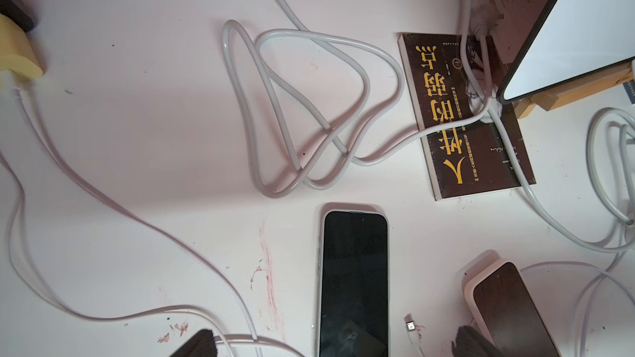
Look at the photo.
How far away is the phone at pixel (353, 259) from the hand's fingertips? 16.0 centimeters
Lateral shift needed to align the end effector with the book at pixel (469, 166)? right: 16.4 centimeters
how far forward along the approach axis is the book at pixel (469, 166) relative to the finger tips 22.5 centimeters
